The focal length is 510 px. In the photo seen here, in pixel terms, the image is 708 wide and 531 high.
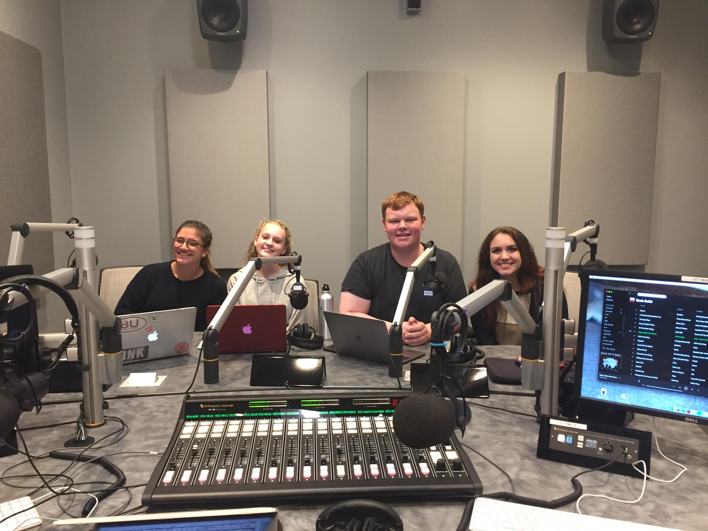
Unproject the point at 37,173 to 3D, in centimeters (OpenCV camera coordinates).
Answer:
(-190, -55, 310)

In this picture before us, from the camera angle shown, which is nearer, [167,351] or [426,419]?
[426,419]

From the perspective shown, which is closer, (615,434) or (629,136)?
(615,434)

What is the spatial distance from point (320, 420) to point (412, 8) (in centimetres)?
301

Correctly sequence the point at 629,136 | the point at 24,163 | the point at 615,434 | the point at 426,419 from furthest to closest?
1. the point at 629,136
2. the point at 24,163
3. the point at 615,434
4. the point at 426,419

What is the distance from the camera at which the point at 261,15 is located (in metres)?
3.41

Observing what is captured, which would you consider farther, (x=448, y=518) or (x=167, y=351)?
(x=167, y=351)

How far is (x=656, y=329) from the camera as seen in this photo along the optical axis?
1.19 m

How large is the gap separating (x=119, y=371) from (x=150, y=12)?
2.86 meters

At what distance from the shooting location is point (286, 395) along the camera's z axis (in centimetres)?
130

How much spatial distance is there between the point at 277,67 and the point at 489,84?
1450 mm

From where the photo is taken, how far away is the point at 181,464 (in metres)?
1.07

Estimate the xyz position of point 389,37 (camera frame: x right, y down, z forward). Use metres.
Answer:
(0.24, -1.54, 3.47)

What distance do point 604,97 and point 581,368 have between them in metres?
2.85

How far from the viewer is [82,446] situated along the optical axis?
49.4 inches

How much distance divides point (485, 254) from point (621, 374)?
1.37 m

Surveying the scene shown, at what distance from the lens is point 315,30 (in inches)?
136

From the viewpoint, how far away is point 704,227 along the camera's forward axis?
374 centimetres

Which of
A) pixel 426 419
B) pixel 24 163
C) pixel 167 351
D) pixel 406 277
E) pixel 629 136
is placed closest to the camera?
pixel 426 419

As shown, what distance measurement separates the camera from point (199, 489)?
99 cm

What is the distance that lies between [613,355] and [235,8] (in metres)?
2.92

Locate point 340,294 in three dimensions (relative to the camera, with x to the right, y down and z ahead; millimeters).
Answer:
(-95, 198, 3541)

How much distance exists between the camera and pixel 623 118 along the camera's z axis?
3.51m
